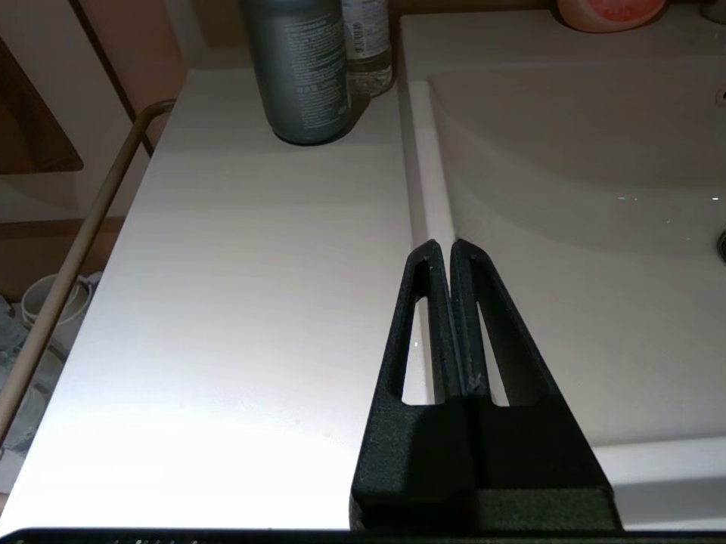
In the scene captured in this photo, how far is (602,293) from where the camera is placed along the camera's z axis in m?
0.375

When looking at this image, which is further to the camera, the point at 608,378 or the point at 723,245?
the point at 723,245

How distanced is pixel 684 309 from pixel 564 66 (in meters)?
0.221

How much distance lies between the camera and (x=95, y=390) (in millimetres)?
289

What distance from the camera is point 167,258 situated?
35.3 centimetres

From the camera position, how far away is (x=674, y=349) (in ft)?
1.113

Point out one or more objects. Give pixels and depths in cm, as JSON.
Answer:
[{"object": "basin", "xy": [637, 318], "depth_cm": 35.8}]

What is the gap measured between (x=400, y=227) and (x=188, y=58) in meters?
0.325

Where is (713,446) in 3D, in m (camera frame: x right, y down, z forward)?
(0.145, 0.073, 0.189)

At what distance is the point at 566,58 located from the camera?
40.0cm

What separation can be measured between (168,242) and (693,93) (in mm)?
447

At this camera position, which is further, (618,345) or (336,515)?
(618,345)

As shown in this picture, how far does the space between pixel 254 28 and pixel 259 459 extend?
0.948 ft

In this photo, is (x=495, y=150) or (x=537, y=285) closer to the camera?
(x=537, y=285)

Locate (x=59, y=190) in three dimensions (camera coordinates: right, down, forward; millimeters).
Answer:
(-399, -107, 676)

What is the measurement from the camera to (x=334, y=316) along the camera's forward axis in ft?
1.026

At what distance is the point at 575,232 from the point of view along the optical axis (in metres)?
0.418

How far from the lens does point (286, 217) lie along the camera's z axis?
37.6 cm
